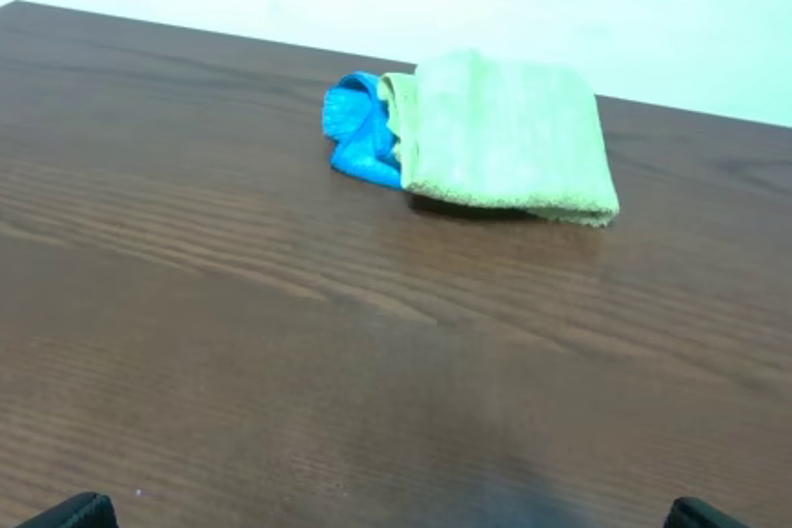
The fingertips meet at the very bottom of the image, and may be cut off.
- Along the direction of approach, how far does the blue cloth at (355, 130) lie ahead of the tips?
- ~36.9 centimeters
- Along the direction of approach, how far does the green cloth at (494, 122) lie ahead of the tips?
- ~32.7 centimeters
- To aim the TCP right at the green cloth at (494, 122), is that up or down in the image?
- up
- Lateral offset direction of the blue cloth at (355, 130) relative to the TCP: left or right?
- left
